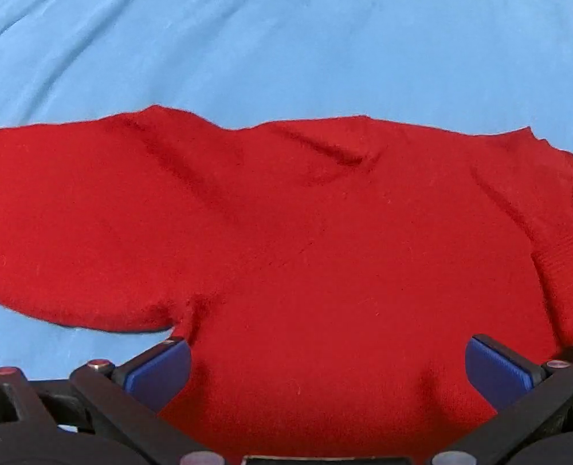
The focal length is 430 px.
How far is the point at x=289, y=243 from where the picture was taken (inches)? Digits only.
9
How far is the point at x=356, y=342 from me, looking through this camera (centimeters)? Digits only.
19
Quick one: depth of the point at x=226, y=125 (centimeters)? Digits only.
27
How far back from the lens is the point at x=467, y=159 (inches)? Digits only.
10
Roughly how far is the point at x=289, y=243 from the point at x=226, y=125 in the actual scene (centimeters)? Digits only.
10
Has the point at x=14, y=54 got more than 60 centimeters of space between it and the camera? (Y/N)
N
